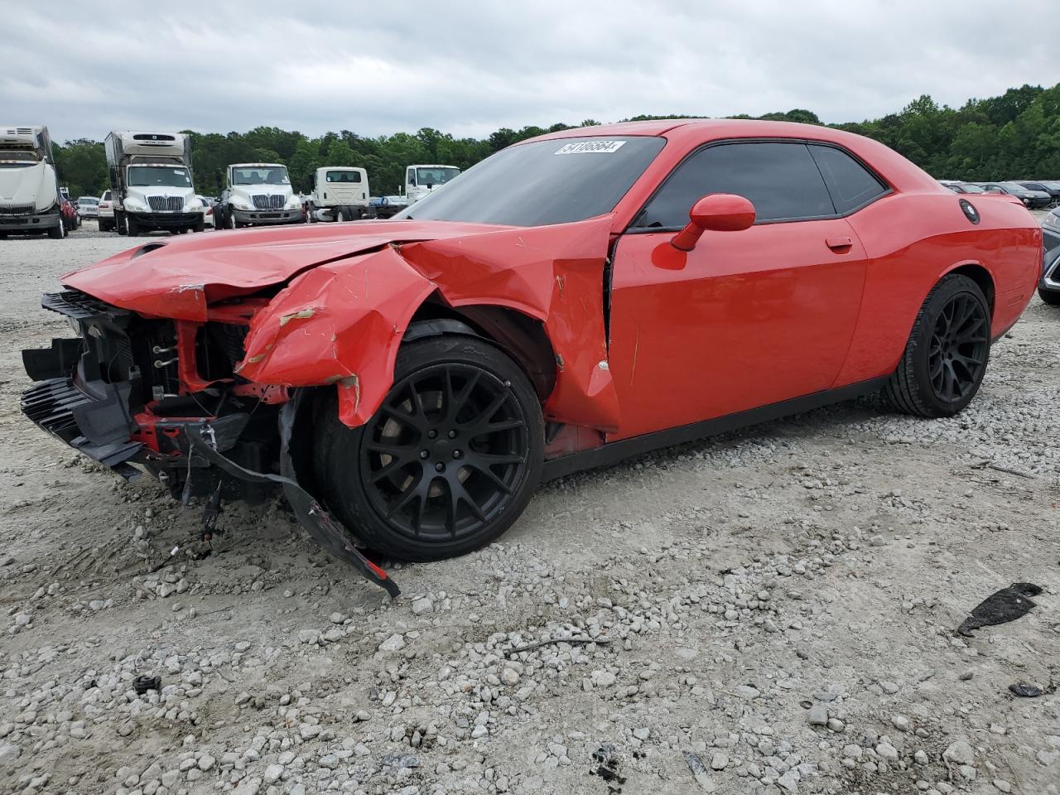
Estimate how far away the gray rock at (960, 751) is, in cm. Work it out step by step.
Opposite edges: (942, 755), (974, 755)
Physical size: about 7.8 cm
Apparent size = 974 - 942 = 32 px
Focal length: about 760 px
Distance from the camera = focal length * physical size / apparent size = 760 * 7.8 / 32 = 185.2 cm
